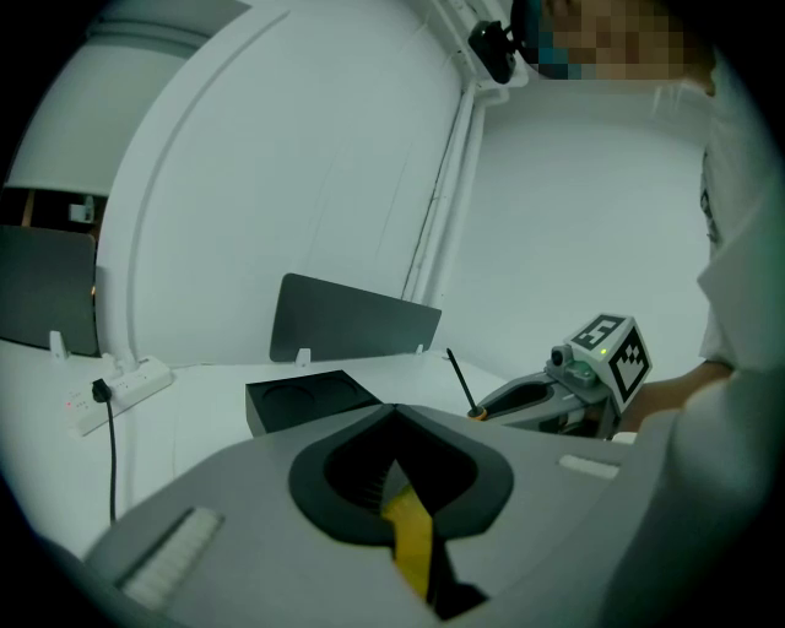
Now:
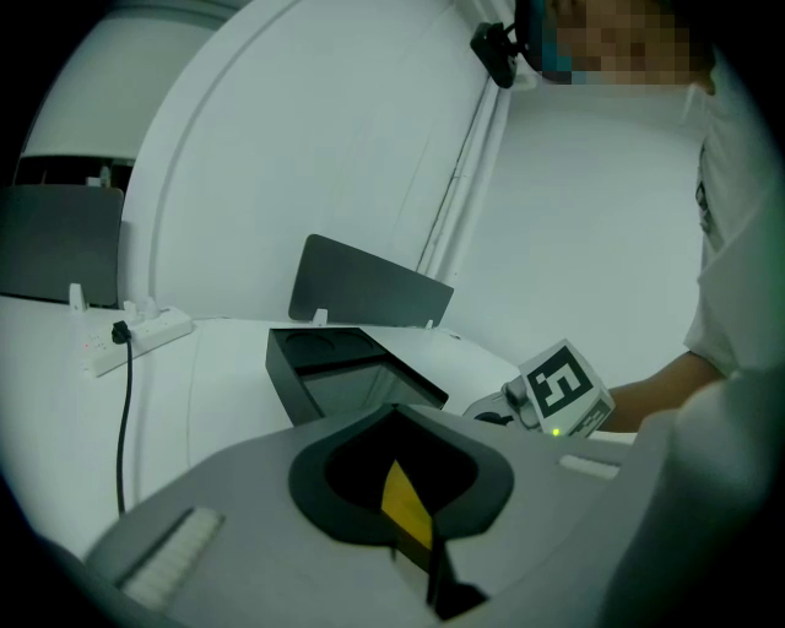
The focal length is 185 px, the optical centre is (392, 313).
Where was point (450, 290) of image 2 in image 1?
[438, 312]
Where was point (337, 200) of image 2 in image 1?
[314, 233]
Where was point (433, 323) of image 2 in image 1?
[423, 347]
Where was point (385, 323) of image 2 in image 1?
[373, 353]
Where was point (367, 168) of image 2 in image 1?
[343, 197]
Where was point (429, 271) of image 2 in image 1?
[415, 296]
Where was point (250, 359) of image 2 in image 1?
[232, 413]
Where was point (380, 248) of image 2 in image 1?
[363, 277]
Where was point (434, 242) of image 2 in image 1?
[418, 265]
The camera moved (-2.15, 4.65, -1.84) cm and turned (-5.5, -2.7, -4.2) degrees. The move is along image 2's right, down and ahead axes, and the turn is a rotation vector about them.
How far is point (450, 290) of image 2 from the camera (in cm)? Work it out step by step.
Same point in image 1: (438, 312)
Lens distortion: small
Corrected for the turn = (438, 312) rotated by (5.5, 2.7, 4.2) degrees = (448, 298)
Shift in y = 298 - 290 = 8 px, too small to triangulate
Depth by eye ≈ 96.4 cm
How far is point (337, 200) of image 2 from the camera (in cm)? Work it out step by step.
Same point in image 1: (314, 233)
Lens distortion: too large to triangulate
Depth by eye ≈ 52.1 cm
